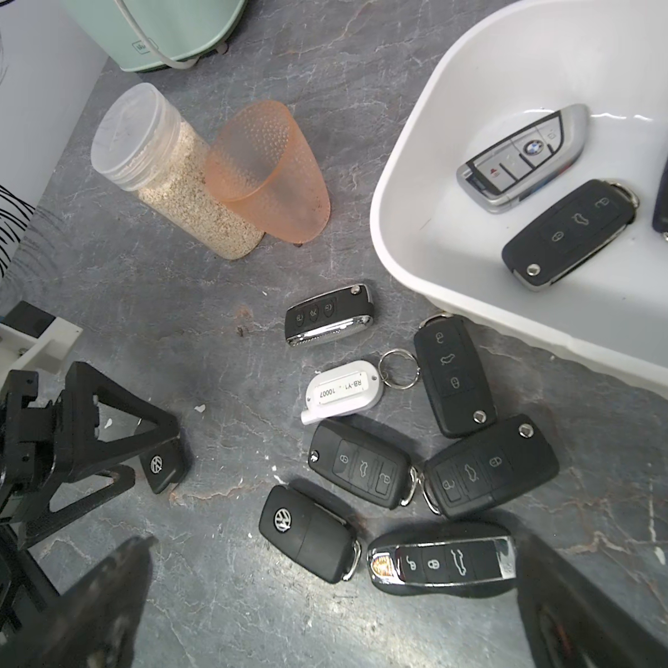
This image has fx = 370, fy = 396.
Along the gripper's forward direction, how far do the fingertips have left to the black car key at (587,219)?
144 millimeters
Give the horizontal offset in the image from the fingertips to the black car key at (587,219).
right 135 millimeters
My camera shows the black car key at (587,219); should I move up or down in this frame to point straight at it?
up
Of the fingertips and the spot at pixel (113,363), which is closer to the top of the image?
the spot at pixel (113,363)
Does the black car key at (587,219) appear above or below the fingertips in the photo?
above
